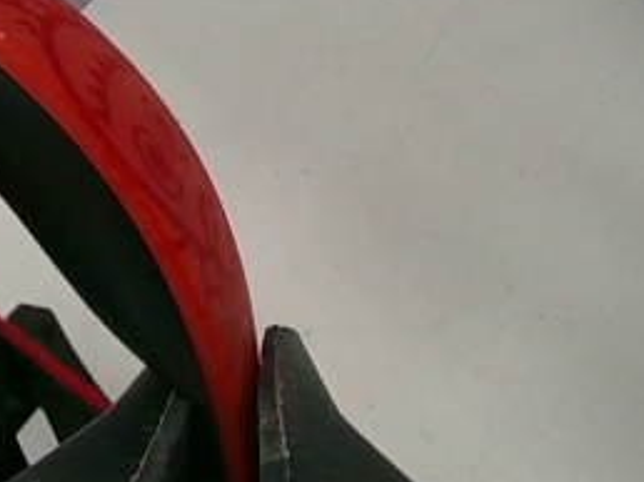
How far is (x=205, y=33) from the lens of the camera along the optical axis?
761mm

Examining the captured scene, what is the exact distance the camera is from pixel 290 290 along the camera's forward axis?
589 mm

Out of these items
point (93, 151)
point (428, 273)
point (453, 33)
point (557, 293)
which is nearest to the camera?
point (93, 151)

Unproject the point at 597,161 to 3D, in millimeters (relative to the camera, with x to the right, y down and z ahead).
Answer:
(145, -42, 523)

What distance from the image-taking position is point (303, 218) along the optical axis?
2.012 feet

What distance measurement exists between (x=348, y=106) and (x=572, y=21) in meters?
0.150

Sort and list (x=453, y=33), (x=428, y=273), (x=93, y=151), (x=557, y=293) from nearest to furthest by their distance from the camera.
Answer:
(x=93, y=151) < (x=557, y=293) < (x=428, y=273) < (x=453, y=33)

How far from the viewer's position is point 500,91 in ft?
1.905

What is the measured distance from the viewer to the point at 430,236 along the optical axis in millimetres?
556

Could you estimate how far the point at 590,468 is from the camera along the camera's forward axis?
1.465ft

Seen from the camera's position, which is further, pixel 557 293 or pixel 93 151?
pixel 557 293

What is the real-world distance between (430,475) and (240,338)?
38.5 cm

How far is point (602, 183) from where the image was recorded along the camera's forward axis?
20.30 inches

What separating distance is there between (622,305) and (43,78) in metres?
0.417

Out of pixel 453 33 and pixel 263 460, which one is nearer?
pixel 263 460

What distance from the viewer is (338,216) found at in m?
0.600

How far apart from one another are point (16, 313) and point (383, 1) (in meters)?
0.349

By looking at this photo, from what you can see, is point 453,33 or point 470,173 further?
point 453,33

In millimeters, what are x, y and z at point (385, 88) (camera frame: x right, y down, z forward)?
(40, -98, 631)

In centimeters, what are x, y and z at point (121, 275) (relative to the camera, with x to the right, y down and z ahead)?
(-2.2, 0.4, 10.8)

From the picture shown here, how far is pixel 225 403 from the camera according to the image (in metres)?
0.115

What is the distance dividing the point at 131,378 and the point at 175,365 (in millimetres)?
520

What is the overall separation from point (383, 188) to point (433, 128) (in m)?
0.047
